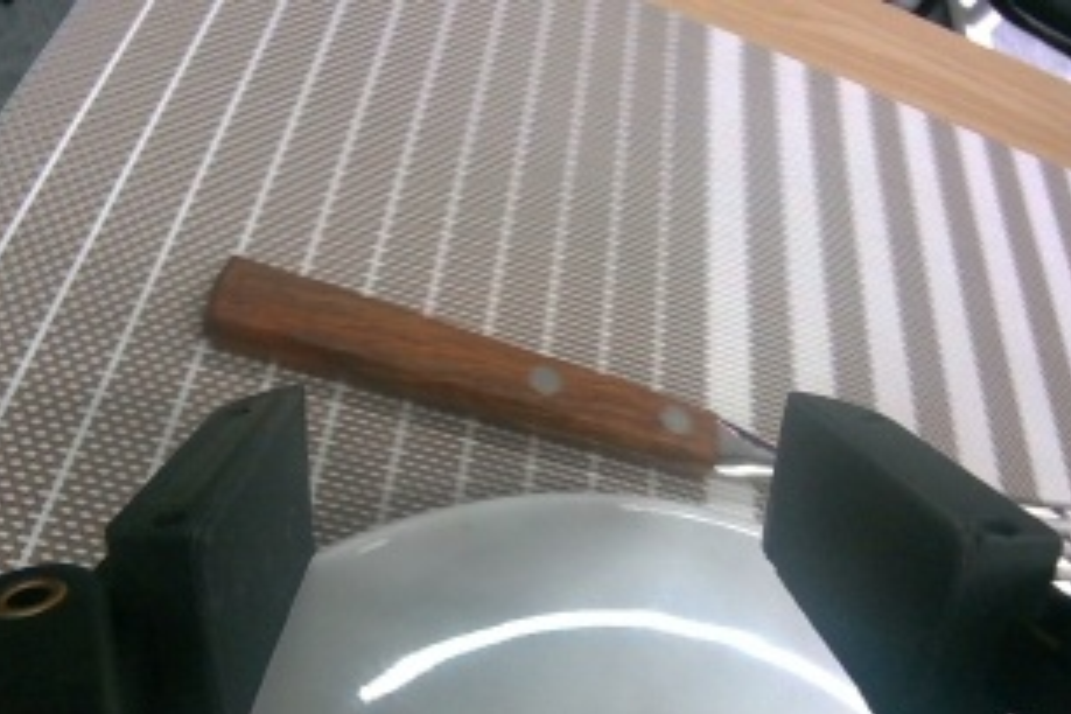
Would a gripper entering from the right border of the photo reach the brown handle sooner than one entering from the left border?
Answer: no
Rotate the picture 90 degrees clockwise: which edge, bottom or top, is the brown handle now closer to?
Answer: top
